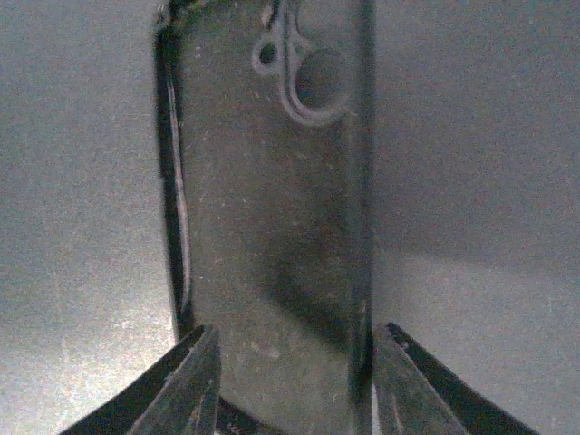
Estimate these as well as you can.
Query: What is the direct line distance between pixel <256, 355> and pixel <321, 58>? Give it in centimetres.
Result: That's roughly 10.4 centimetres.
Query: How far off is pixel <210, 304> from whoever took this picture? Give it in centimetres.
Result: About 13.2 centimetres.
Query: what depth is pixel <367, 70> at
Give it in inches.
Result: Looks like 4.4 inches.
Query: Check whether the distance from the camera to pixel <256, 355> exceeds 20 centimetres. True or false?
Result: false
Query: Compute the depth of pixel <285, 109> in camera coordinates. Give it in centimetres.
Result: Its depth is about 11.4 centimetres.
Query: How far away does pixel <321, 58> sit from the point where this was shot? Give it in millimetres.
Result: Roughly 110 millimetres.
